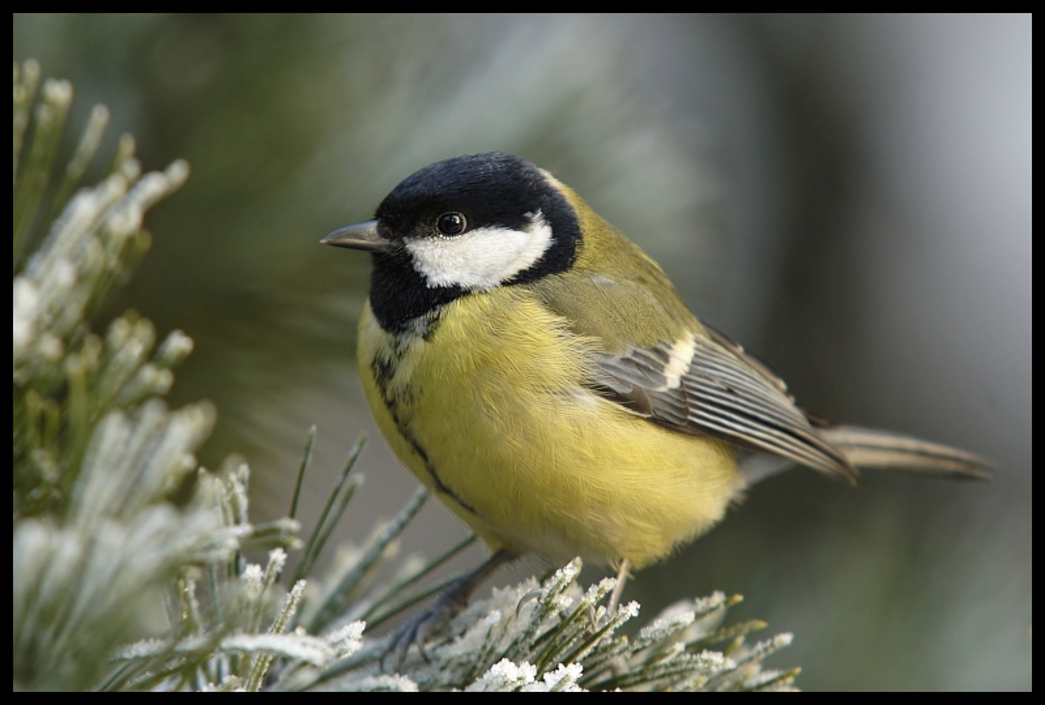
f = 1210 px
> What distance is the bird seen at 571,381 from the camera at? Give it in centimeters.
20.4
